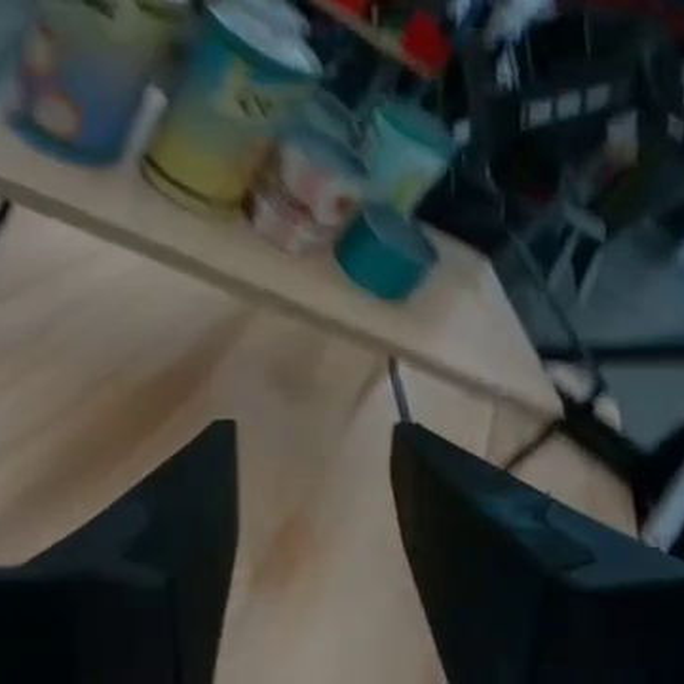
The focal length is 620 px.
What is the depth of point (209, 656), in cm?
7.9
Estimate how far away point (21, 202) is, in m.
0.304
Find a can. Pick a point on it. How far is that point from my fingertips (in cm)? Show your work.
Where the fingertips would meet: at (325, 455), depth ≈ 11.0 cm
Can: at (249, 84), depth ≈ 31.0 cm
Forward = object depth − fingertip depth = 31.0 − 11.0 = 20.0 cm
Right of the fingertips ≈ -1.9 cm
Down from the fingertips ≈ -15.2 cm
Total distance = √(forward² + right² + down²) = √(20.0² + (-1.9)² + (-15.2)²) = 25.2 cm
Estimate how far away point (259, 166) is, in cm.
35.9
